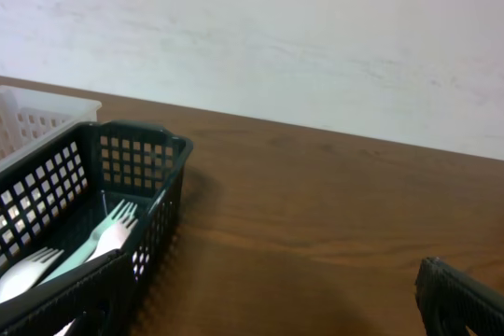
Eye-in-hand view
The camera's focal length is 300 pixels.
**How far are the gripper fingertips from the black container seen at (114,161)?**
The black container seen at (114,161) is located 30.2cm from the end effector's fingertips.

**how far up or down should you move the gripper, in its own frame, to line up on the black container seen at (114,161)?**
The up/down offset of the black container seen at (114,161) from the tool axis, in the tool frame, is 6.4cm down.

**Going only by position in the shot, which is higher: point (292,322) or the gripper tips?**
In the shot, the gripper tips appear higher than point (292,322).

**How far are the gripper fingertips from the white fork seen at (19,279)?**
The white fork seen at (19,279) is located 25.0cm from the end effector's fingertips.

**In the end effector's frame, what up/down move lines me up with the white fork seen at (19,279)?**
In the tool frame, the vertical correction needed to align with the white fork seen at (19,279) is 10.8cm down.

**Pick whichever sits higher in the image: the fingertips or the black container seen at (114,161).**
The black container seen at (114,161) is higher in the image.

